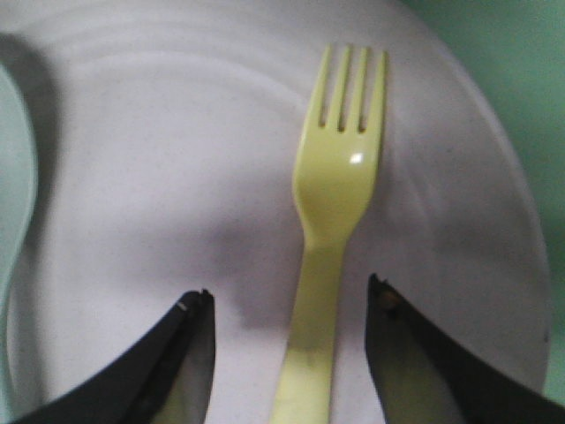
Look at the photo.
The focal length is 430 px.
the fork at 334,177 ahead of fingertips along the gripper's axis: 30 mm
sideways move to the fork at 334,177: 14 mm to the right
